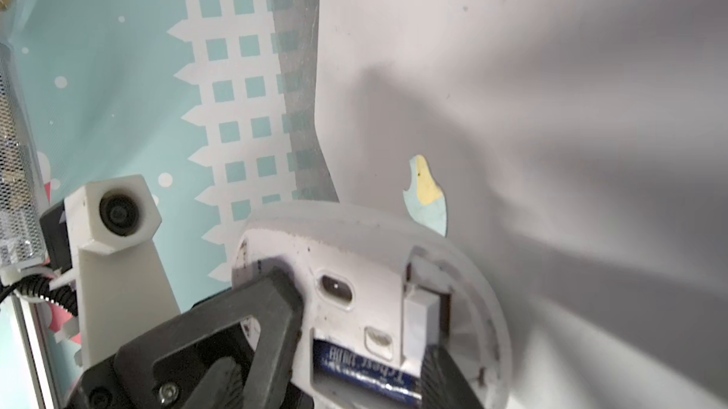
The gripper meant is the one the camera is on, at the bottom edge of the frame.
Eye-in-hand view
What's the offset between my fingertips and the receiver, per axis of my own frame? Give it in millimeters.
Answer:
right: 25 millimeters, then up: 9 millimeters, then forward: 11 millimeters
Which side of the fingers is the mouse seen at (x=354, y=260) on, and how far over? Give it in millimeters.
Answer:
right: 8 millimeters
According to the camera on the gripper, do we move up or down to point at the mouse?
Answer:
up
Need depth of the mouse from the camera. Give it in millimeters.
Answer:
113 millimeters
